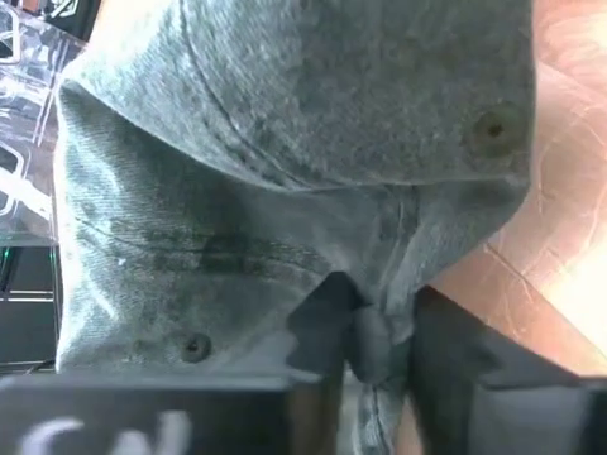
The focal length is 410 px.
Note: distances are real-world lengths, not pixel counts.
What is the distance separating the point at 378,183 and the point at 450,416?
0.164 ft

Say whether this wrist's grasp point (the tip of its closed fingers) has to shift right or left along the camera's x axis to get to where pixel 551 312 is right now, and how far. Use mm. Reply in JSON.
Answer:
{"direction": "right", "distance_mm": 40}

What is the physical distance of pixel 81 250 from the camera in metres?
0.119

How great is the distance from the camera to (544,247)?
96 mm

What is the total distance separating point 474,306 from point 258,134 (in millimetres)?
74

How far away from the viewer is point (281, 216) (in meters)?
0.118

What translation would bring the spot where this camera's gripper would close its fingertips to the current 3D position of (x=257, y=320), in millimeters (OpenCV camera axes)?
(-34, 11, 24)

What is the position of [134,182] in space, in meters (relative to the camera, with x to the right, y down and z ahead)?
(-0.045, -0.012, 0.113)

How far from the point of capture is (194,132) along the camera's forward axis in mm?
87

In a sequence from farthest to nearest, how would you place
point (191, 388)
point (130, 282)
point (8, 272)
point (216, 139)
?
point (8, 272)
point (130, 282)
point (216, 139)
point (191, 388)

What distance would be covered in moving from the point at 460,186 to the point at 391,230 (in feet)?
0.060

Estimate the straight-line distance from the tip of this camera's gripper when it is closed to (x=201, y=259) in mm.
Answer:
53

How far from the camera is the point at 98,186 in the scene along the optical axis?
0.114 metres

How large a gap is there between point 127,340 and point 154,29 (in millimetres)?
87

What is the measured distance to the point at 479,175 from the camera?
0.081 m

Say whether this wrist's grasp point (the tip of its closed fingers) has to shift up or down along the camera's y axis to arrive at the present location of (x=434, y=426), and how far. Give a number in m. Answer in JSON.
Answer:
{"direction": "down", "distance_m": 0.019}

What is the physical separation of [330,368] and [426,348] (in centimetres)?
2.7

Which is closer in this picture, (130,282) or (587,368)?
(587,368)

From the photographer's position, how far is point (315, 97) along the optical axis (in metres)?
0.075

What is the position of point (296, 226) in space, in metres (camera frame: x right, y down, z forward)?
(-0.002, 0.000, 0.116)

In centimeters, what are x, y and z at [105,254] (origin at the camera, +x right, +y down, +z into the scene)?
(-5.5, 0.8, 11.9)

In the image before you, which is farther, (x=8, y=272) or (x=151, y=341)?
(x=8, y=272)

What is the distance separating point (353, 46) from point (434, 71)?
0.051 feet

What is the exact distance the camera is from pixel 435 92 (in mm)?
74

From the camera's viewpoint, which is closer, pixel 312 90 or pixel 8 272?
pixel 312 90

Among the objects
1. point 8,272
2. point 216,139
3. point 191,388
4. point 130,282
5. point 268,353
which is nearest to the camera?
point 191,388

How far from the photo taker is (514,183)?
8.4cm
